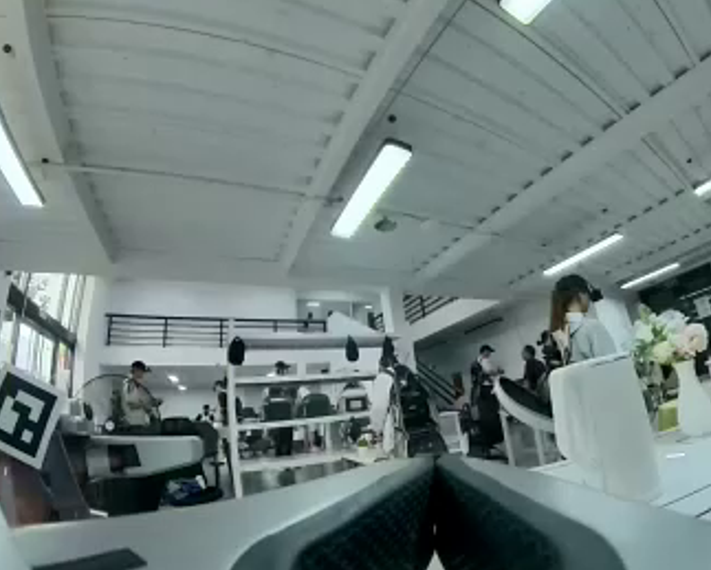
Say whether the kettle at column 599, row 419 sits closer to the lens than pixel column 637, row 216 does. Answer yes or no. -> yes
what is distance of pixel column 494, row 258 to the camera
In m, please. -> ~4.534 m
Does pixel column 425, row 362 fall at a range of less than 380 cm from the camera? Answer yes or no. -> no
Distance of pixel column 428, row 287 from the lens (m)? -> ~4.784 m
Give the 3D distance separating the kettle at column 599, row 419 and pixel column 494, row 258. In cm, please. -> ~447.5 cm
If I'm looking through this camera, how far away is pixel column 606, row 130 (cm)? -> ~215.6 cm
